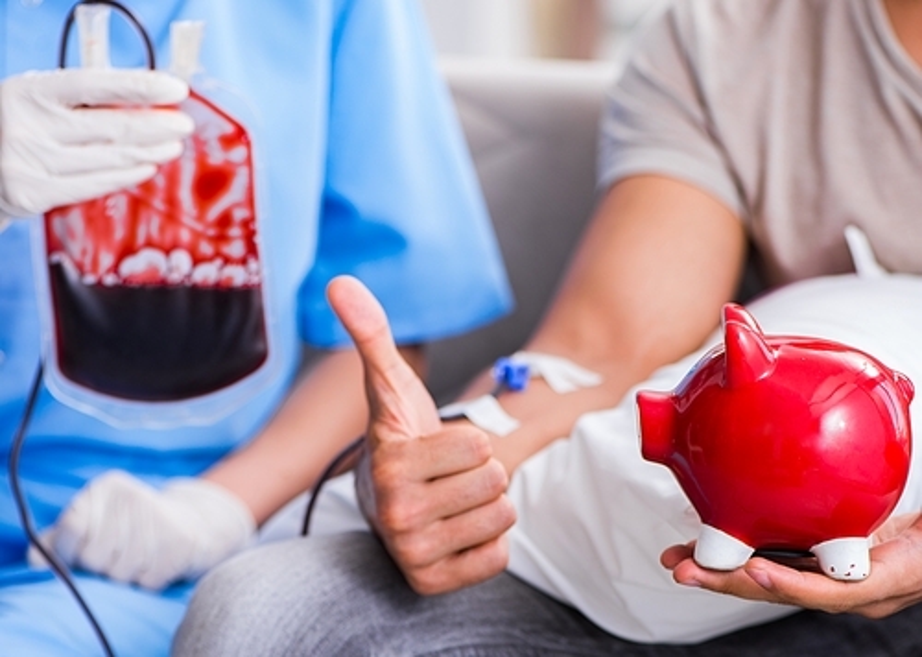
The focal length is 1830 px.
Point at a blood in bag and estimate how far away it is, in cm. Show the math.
Pixel: (163, 274)
Edges: (115, 395), (225, 115)
Size in pixels = √((225 - 115)² + (395 - 115)²) = 301 px
True size ≈ 17.8 cm
Distance = focal length · true size / size in pixels = 1830 · 17.8 / 301 = 108.2 cm
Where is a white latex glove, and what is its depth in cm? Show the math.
Pixel: (148, 530)
Edges: (43, 534), (255, 525)
Size in pixels = √((255 - 43)² + (534 - 525)²) = 212 px
True size ≈ 12.2 cm
Distance = focal length · true size / size in pixels = 1830 · 12.2 / 212 = 105.3 cm
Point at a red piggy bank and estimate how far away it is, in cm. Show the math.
Pixel: (784, 445)
Edges: (640, 394), (898, 493)
Size in pixels = √((898 - 640)² + (493 - 394)²) = 276 px
True size ≈ 11.8 cm
Distance = focal length · true size / size in pixels = 1830 · 11.8 / 276 = 78.2 cm
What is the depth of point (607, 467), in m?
0.937
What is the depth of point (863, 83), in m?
1.097
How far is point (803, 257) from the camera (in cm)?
111.7
